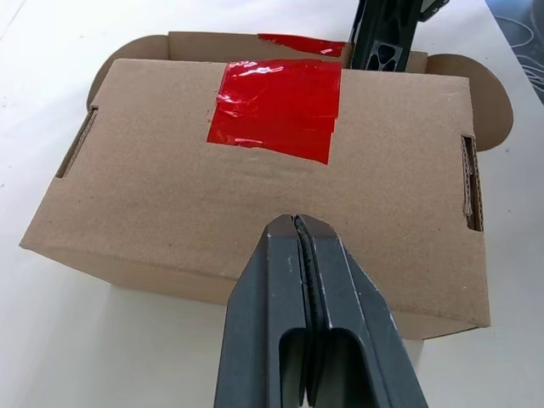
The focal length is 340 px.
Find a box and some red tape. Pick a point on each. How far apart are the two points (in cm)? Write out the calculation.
Box: pixel (154, 208), depth ≈ 10.8 cm
Red tape: pixel (276, 104), depth ≈ 12.3 cm
Difference across the image ≈ 5.5 cm
Depth difference = 12.3 - 10.8 = 1.5 cm
Total distance = √(difference across the image² + depth difference²) = √(5.5² + 1.5²) = 5.7 cm
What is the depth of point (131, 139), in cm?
12.2
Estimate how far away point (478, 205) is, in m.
0.101
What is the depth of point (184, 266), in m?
0.098
